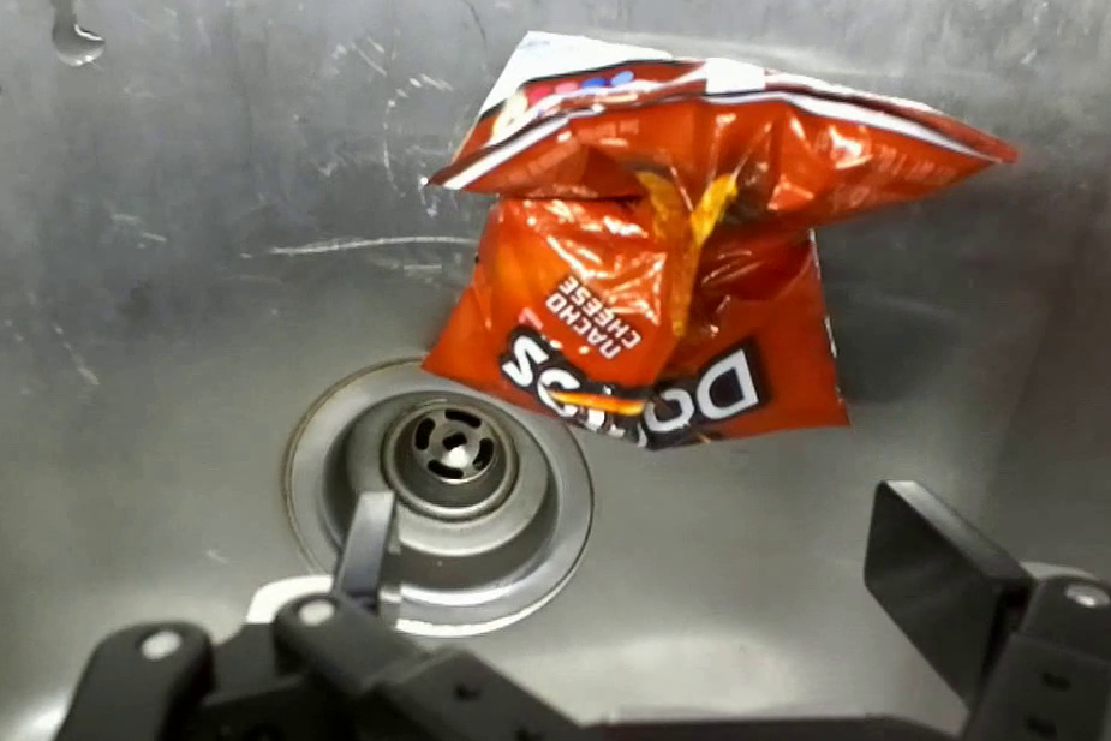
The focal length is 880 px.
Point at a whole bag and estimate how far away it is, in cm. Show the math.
Location: (640, 282)
Edge pixels: (656, 449), (746, 62)
Size in pixels = √((746 − 656)² + (449 − 62)²) = 397 px
True size ≈ 10.4 cm
Depth = focal length × true size ÷ size in pixels = 880 × 10.4 ÷ 397 = 23.1 cm
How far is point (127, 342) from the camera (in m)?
0.303
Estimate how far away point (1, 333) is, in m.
0.300
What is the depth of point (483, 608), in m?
0.348
